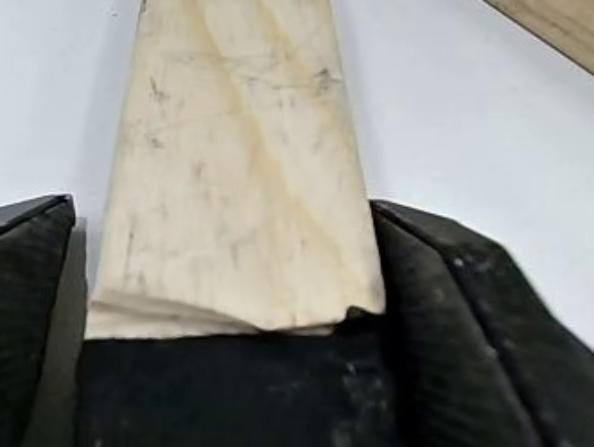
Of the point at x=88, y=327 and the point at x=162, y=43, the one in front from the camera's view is the point at x=88, y=327.
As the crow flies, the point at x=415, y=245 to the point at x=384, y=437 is 2.5 cm.
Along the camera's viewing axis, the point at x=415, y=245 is 7.7 cm out.
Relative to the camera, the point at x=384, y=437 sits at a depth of 6.6 cm.
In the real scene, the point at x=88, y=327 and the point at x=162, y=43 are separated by 5.2 cm, point to point.
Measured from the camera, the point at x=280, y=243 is 7.4 cm away.
